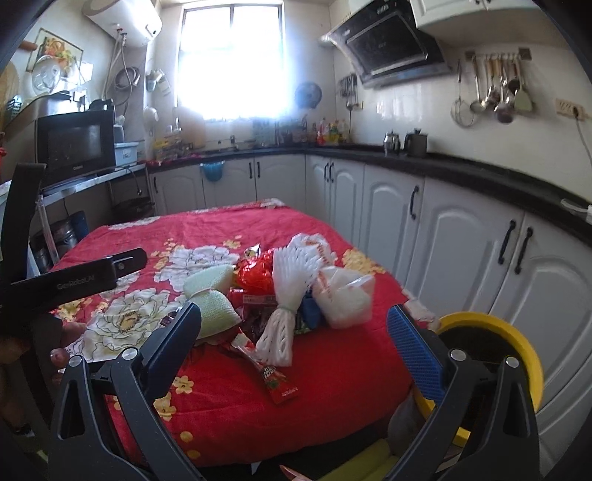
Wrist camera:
<question>Tell me how far into the scene point (381, 232) sits, measured from the camera.</question>
<answer>approximately 99.6 centimeters</answer>
<question>What's the range from the camera to point (302, 391)?</question>
<answer>approximately 19.3 centimeters</answer>
<question>Length of the straight line joining point (287, 411) and point (381, 232)?</question>
<answer>approximately 94.2 centimeters</answer>
<question>Is point (145, 242) nearer to the camera than point (287, 411), or the other way round?</question>
<answer>point (287, 411)</answer>
<question>Kindly provide the distance between point (145, 242) and point (131, 104).</question>
<answer>approximately 174.5 centimeters</answer>
<question>Find out if point (387, 171) is farther than 50 centimeters from the camera
Return a boolean.</question>
<answer>true</answer>
